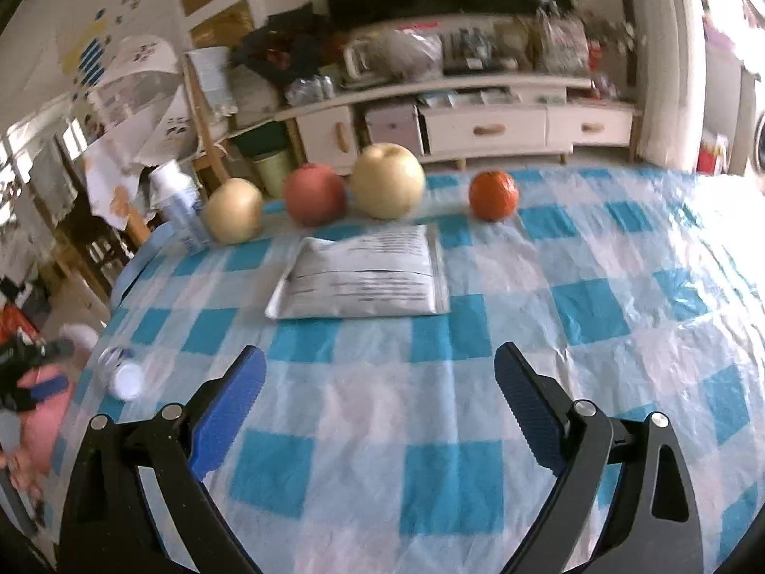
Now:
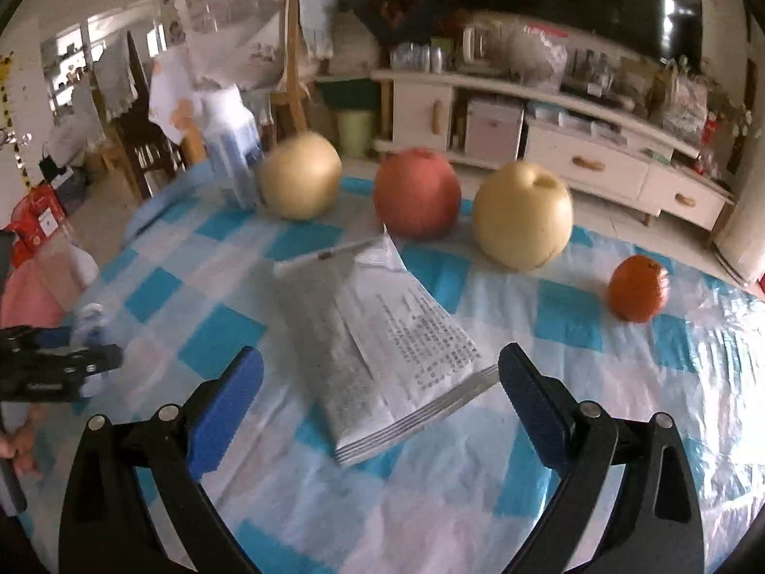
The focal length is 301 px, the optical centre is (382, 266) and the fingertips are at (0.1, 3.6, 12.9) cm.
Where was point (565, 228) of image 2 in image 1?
[414, 176]
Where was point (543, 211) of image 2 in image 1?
[389, 171]
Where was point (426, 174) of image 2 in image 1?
[312, 178]
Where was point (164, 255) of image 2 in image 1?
[151, 299]
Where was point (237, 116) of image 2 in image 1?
[179, 180]
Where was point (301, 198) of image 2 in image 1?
[239, 225]
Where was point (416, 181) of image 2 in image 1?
[306, 186]
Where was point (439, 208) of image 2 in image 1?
[330, 198]
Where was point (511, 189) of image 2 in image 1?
[365, 166]
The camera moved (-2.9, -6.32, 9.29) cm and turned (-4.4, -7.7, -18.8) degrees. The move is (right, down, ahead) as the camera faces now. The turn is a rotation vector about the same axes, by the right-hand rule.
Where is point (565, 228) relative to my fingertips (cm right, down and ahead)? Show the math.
Same point in image 1: (414, 176)
Lens distortion: too large to triangulate
Depth: about 18.0 cm
Right of the camera: about 12.7 cm
Down from the camera: about -2.6 cm
From the fingertips = (right, down, depth) - fingertips = (12.7, -2.6, 18.0) - (0.1, 3.6, 12.9) = (12.6, -6.2, 5.1) cm
Between the fingers? no
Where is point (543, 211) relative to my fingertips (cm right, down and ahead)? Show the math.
Same point in image 1: (389, 171)
Lens distortion: too large to triangulate
Depth: about 17.6 cm
Right of the camera: about 10.6 cm
Down from the camera: about -3.6 cm
From the fingertips = (right, down, depth) - fingertips = (10.6, -3.6, 17.6) - (0.1, 3.6, 12.9) = (10.5, -7.2, 4.7) cm
Between the fingers? no
